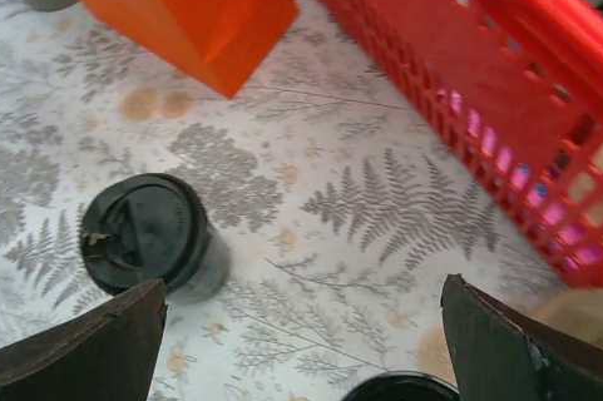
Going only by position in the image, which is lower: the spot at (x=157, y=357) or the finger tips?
the spot at (x=157, y=357)
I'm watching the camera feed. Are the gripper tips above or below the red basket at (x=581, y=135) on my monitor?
below
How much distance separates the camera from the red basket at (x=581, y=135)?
205 mm
